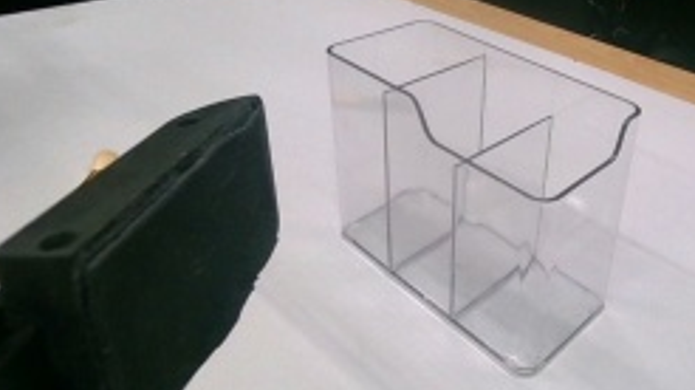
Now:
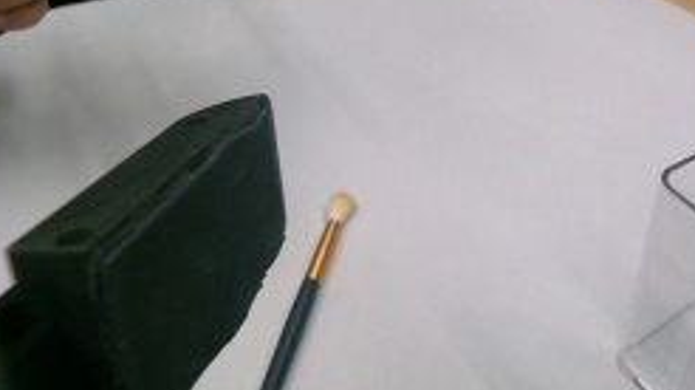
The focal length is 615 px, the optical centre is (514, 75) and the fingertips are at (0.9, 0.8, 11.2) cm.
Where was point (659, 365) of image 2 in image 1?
[376, 233]
